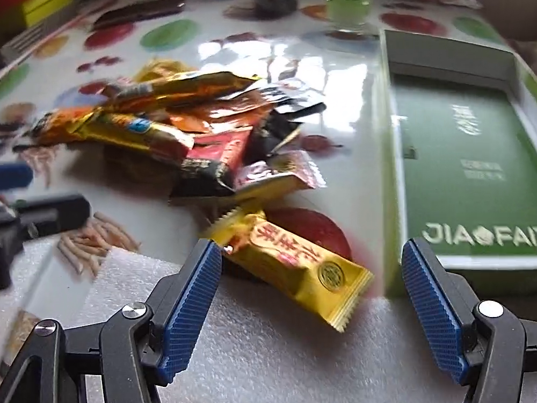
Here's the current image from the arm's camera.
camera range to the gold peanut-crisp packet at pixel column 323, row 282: 0.13 m
